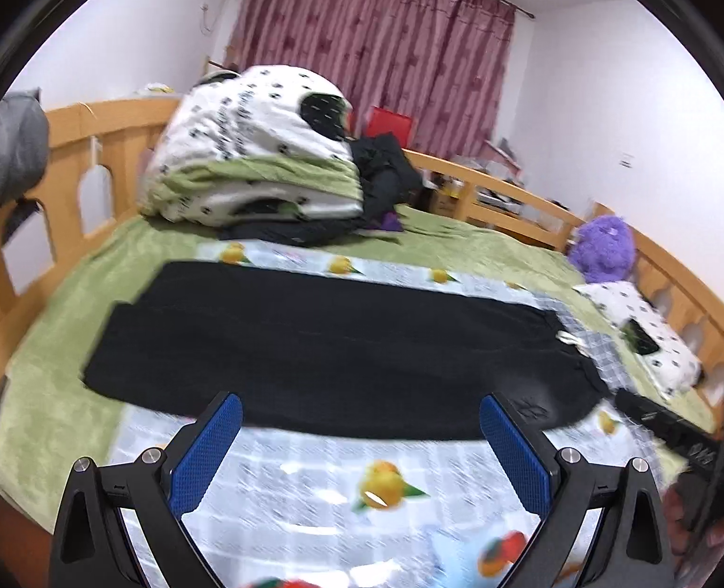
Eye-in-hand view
What's the camera's distance to the spot at (247, 358)? No need to be exact. Reply in plain English.
=> The spot at (247, 358) has a depth from the camera of 37 cm.
Can you tell how far the spot at (385, 116) is from the camera? No need to be exact. Reply in plain English.
=> From the lens, the spot at (385, 116) is about 197 cm away.
Please report the distance between the lens and the spot at (282, 383). No need to be exact. Reply in plain English.
=> The distance from the camera to the spot at (282, 383) is 35 cm.
What distance is the spot at (552, 222) from the camera at? No need to be exact. Reply in plain English.
=> Seen from the camera, the spot at (552, 222) lies at a depth of 140 cm.
